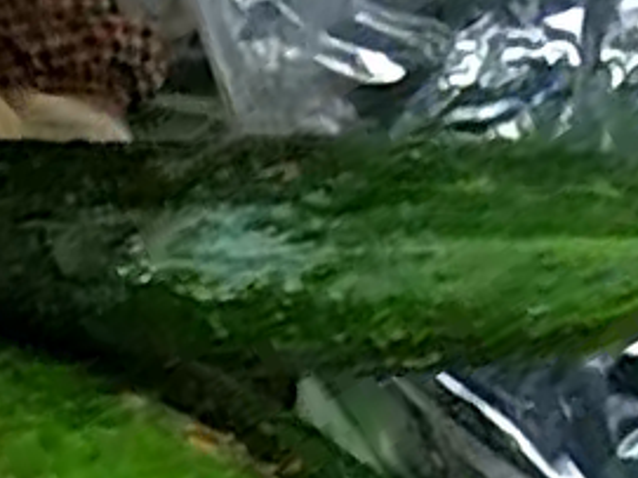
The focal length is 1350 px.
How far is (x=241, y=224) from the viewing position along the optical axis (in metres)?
0.22

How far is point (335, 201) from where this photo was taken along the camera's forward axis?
218 mm

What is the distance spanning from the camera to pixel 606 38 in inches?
10.26

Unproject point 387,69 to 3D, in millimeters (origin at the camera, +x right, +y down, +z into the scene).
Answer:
(13, -32, 258)

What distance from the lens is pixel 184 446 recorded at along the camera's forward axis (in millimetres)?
191

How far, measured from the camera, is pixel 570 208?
206mm

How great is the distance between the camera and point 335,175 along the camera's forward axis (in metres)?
0.22

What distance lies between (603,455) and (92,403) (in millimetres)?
109

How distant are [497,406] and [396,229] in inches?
2.70

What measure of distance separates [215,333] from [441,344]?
3.9 centimetres

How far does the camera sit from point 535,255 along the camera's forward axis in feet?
0.68

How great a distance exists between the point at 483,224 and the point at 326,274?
2.6cm

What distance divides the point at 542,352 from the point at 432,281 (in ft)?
0.07

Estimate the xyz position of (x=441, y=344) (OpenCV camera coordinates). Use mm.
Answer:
(19, 16, 215)

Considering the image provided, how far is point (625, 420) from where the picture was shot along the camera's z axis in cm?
26.8

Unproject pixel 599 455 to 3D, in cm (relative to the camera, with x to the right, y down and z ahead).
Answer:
(5.2, 4.1, 26.7)

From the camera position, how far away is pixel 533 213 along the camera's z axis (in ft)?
0.68

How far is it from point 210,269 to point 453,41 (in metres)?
0.07
